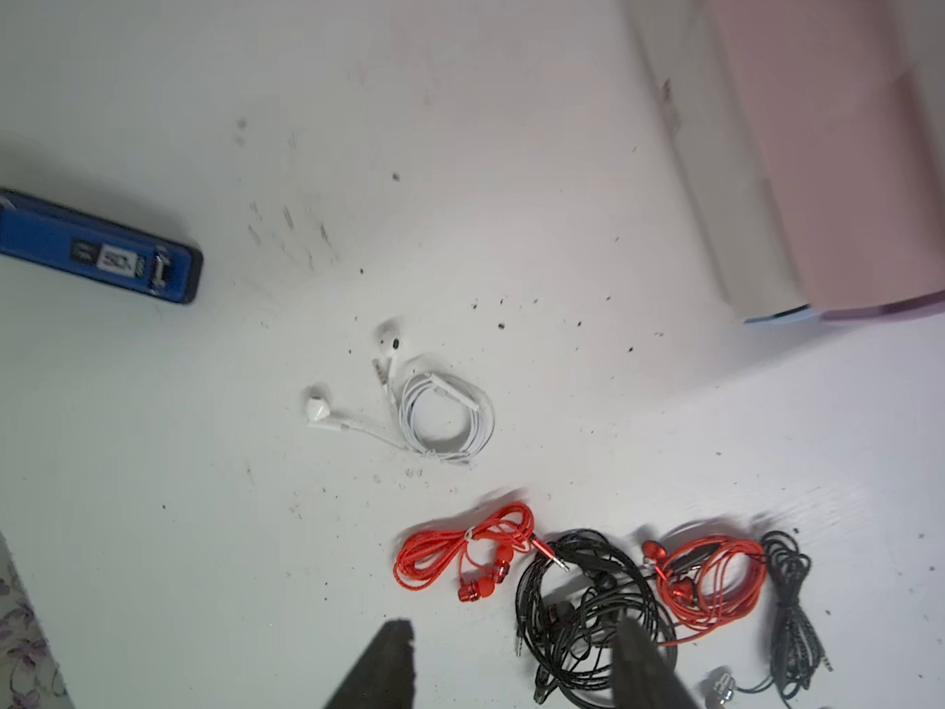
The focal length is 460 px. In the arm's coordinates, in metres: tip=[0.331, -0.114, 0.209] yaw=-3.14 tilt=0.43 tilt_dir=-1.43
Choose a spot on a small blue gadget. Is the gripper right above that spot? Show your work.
Small blue gadget: pixel (29, 228)
Spot straight below the gripper: (534, 448)
Gap right in the picture: about -0.287 m
Gap up in the picture: about 0.124 m
Picture right, in the arm's axes = (cos(yaw), sin(yaw)) = (cos(-3.14), sin(-3.14)) = (-1.000, -0.002)
Picture up, in the arm's axes = (-sin(yaw), cos(yaw)) = (0.002, -1.000)
Move = gap right * picture right + gap up * picture up = -0.287 * (-1.000, -0.002) + 0.124 * (0.002, -1.000) = (0.287, -0.123) m
Goal = tip + move = (0.331, -0.114) + (0.287, -0.123) = (0.618, -0.237) m
Length of the move = sqrt(0.287^2 + (-0.123)^2) = 0.312 m
Lined up (within 0.02 m)? 0.312 >= 0.02, so no
